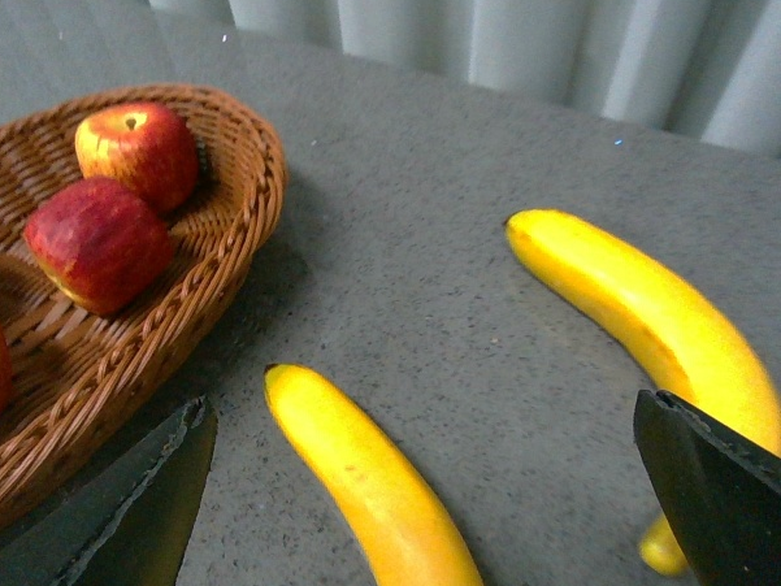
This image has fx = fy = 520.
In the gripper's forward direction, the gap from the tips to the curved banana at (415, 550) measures 3.7 centimetres.
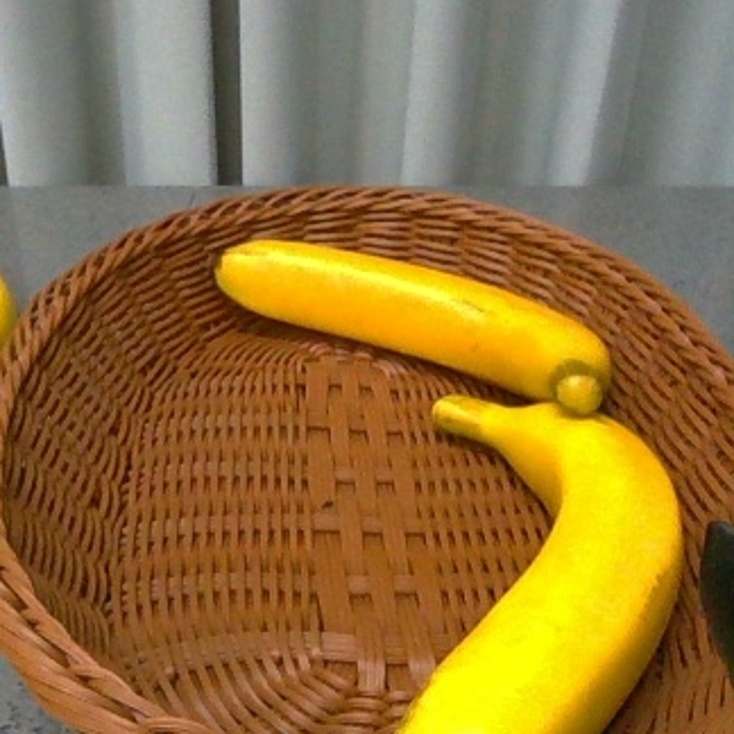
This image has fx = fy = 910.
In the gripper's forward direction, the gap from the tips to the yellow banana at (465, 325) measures 25.1 centimetres.
